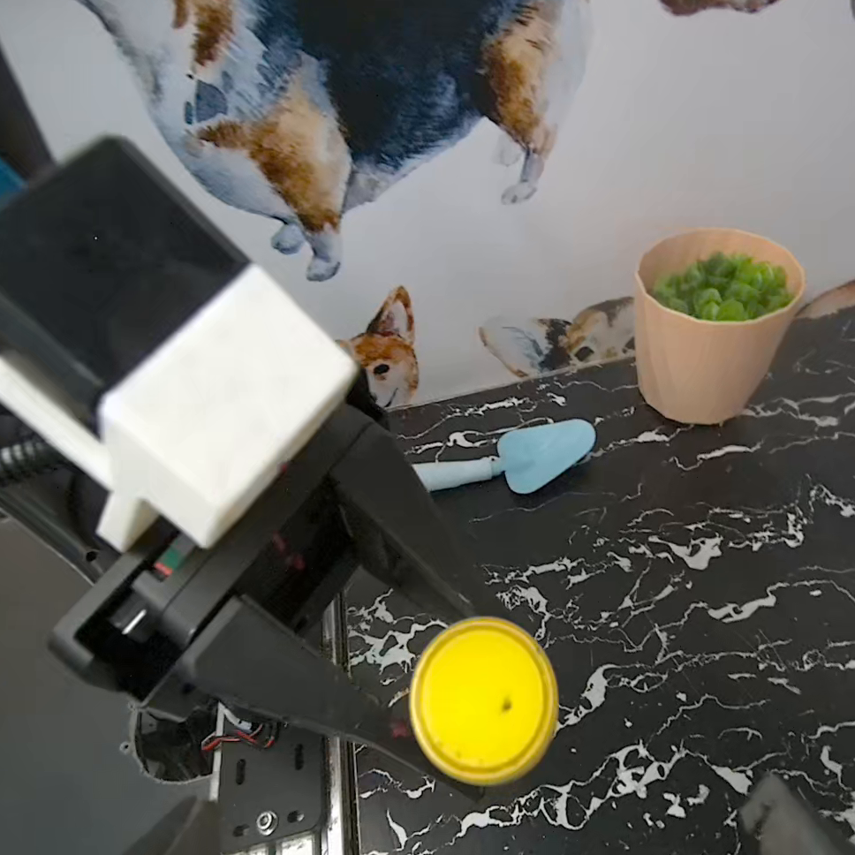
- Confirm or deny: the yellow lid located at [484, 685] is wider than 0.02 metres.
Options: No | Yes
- Yes
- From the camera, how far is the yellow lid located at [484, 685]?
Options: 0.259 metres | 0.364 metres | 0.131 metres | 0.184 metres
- 0.131 metres
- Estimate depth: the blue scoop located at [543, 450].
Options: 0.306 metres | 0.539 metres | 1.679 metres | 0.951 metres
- 0.539 metres
